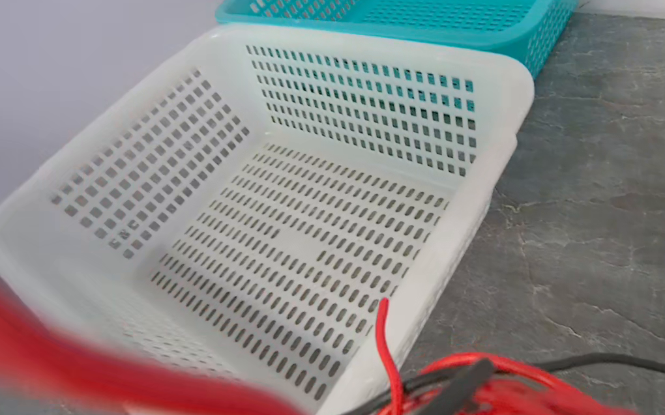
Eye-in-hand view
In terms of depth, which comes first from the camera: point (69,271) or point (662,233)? point (662,233)
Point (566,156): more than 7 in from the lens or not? yes
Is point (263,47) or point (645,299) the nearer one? It's point (645,299).
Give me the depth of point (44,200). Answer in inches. The camera is 15.7 in from point (44,200).
